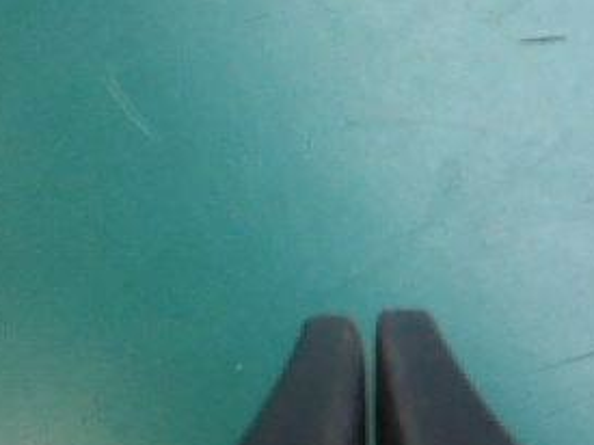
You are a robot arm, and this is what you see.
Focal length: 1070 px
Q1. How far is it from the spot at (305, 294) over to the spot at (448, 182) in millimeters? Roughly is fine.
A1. 39 mm.

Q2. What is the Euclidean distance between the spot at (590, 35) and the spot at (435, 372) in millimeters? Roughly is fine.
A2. 145 mm.

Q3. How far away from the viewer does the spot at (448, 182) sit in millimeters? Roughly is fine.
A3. 231 mm.

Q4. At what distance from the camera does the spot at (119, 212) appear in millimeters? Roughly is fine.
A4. 239 mm.

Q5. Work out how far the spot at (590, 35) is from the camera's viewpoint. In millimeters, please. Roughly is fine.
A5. 226 mm.

